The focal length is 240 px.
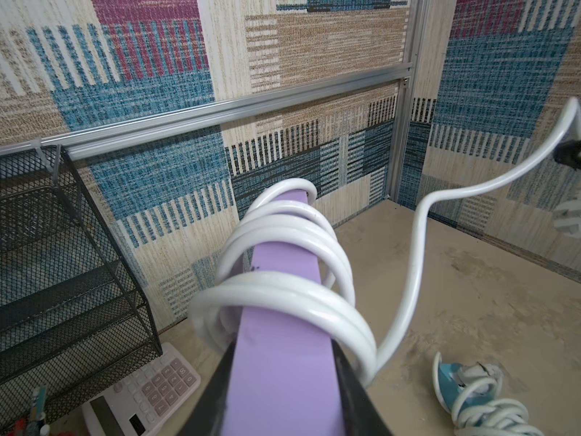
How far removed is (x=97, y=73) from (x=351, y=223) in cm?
65.8

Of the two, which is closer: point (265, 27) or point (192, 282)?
point (265, 27)

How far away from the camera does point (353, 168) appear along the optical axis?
2.391 feet

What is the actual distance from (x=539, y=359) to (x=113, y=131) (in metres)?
0.731

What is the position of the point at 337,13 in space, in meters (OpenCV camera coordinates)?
(0.097, -0.393, 0.494)

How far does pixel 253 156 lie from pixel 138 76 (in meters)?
0.228

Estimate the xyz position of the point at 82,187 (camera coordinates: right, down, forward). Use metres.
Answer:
(-0.288, -0.039, 0.328)

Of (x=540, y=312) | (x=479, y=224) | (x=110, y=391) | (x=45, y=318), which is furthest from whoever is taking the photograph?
(x=479, y=224)

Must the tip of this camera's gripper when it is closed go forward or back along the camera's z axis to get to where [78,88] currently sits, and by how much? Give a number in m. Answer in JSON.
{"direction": "forward", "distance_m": 0.193}

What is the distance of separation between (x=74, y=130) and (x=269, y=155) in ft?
1.064

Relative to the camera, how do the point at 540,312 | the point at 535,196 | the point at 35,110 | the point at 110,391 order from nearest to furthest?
the point at 35,110, the point at 110,391, the point at 540,312, the point at 535,196

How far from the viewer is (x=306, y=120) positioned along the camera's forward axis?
559 millimetres

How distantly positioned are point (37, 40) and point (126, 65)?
0.083 meters

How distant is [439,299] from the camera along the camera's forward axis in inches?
20.63

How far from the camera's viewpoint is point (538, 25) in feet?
1.556

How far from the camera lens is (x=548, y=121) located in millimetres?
514

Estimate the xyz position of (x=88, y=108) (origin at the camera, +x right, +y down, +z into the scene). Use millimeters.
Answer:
(-258, -131, 302)

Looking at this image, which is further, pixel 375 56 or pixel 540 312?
pixel 375 56

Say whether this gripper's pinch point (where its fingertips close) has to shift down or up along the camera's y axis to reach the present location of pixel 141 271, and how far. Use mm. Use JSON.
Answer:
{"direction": "down", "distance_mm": 42}

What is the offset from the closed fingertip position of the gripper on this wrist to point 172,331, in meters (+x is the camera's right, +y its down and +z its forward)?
(-0.243, 0.171, 0.410)

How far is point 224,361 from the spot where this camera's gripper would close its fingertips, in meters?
0.025

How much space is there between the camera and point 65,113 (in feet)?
0.949

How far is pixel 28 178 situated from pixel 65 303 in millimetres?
187

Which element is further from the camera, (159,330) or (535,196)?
(535,196)

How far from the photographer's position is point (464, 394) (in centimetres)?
33.4

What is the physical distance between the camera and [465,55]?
0.577 meters

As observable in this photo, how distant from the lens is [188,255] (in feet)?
1.589
